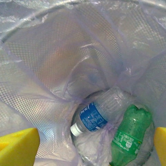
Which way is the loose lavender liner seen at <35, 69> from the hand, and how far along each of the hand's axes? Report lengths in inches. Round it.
left by 3 / up by 0 / forward by 4
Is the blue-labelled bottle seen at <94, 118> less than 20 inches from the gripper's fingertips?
Yes.
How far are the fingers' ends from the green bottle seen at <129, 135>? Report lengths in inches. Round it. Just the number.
9
